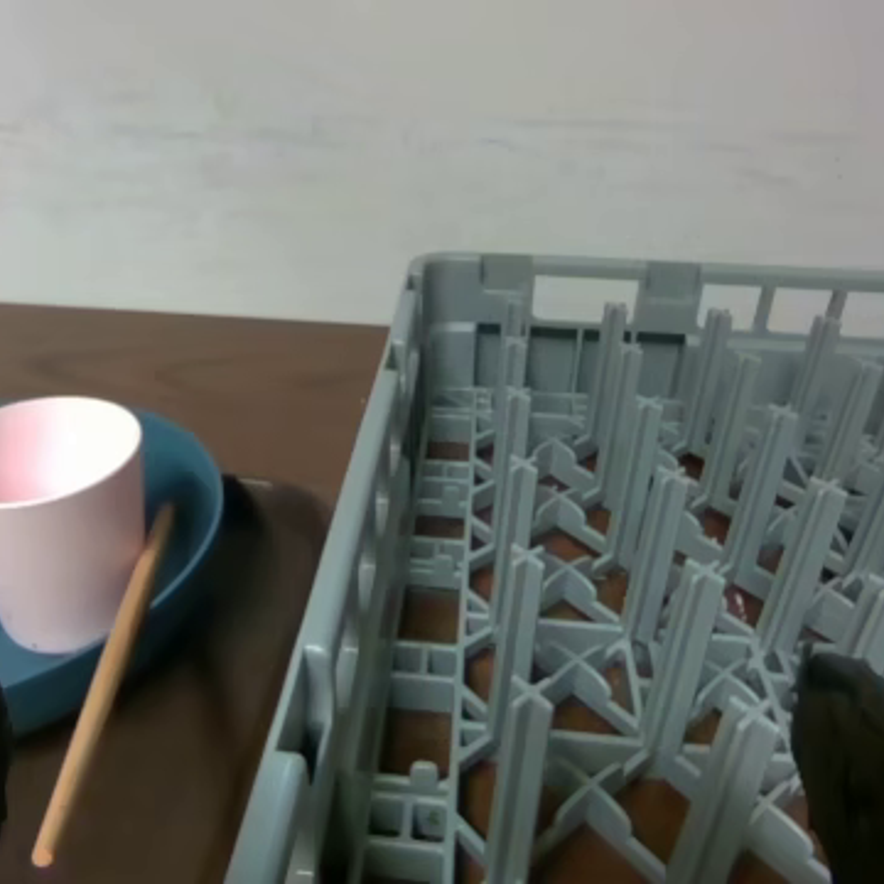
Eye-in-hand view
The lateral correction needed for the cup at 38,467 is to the left.
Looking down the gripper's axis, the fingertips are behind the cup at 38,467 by 22 centimeters.
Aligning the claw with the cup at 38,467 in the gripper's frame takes 14 centimeters left and 8 centimeters down.
